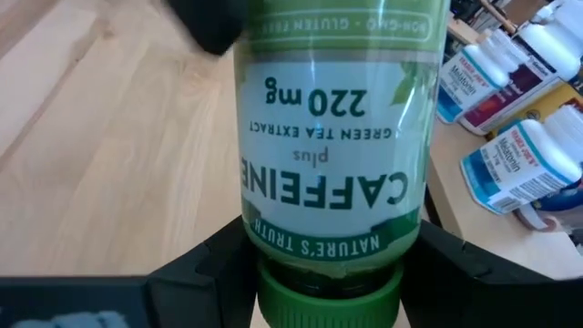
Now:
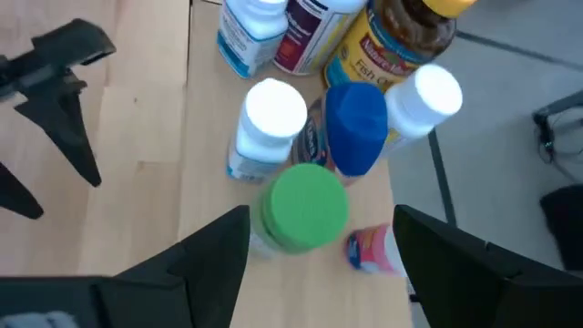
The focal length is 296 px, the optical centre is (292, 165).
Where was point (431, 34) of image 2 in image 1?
out of view
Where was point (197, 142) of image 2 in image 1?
[442, 164]
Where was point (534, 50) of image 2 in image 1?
hidden
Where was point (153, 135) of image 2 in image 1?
hidden
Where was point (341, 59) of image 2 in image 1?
hidden
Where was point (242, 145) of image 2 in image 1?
[552, 155]
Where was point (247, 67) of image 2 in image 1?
[459, 113]
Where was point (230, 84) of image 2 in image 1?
[440, 125]
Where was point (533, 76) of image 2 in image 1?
hidden
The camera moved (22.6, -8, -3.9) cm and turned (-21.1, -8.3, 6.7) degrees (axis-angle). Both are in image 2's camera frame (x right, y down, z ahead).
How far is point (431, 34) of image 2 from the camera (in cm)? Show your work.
Match in image 1: out of view, so can't triangulate
Depth ≈ 21.5 cm
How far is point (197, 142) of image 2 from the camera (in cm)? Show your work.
Match in image 1: (442, 164)
Lens distortion: small
Corrected for the turn = (442, 164) rotated by (21.1, 8.3, -6.7) degrees = (510, 19)
Disparity in x = 510 - 197 = 313 px
Pixels from centre = 510 - 292 = 218 px
Depth = (focal length × move right - pixels from centre × move ahead) / disparity = (296 × 22.6 - 218 × (-3.9)) / 313 = (6689.6 - (-850.2)) / 313 = 7539.8 / 313 = 24.1 cm
